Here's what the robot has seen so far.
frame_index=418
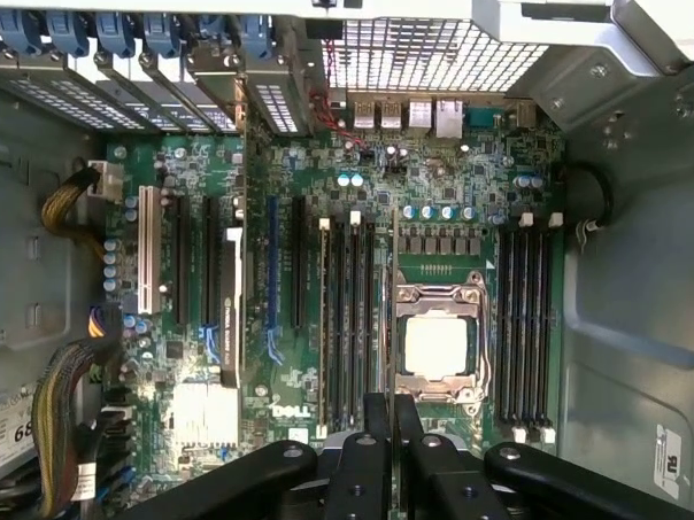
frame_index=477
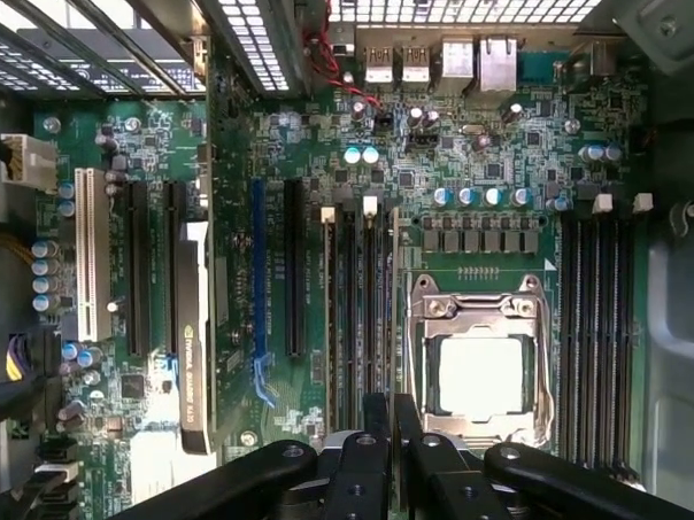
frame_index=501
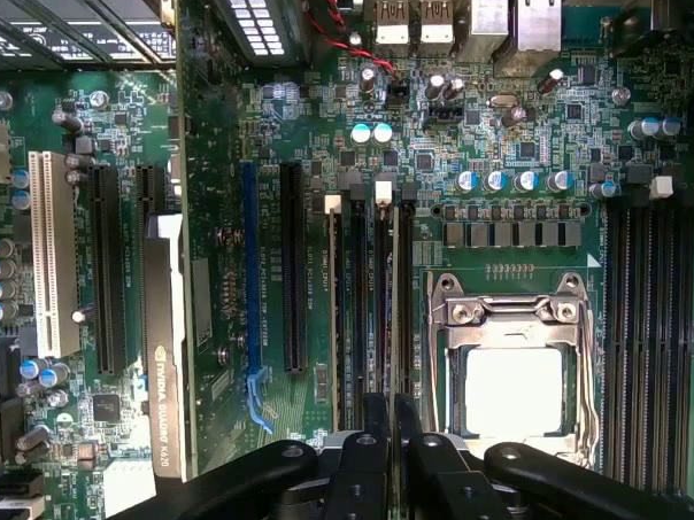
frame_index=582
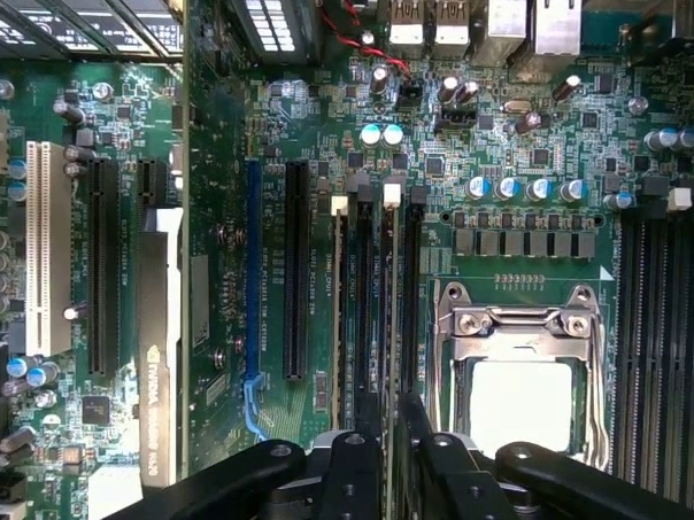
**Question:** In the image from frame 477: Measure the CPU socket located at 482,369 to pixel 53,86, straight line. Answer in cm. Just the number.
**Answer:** 25.2

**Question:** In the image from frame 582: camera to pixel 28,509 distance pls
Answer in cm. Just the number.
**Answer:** 19.5

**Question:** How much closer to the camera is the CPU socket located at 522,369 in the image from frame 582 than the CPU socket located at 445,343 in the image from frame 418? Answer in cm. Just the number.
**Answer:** 12.3

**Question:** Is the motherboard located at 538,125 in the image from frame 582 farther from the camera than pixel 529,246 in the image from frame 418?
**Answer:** No.

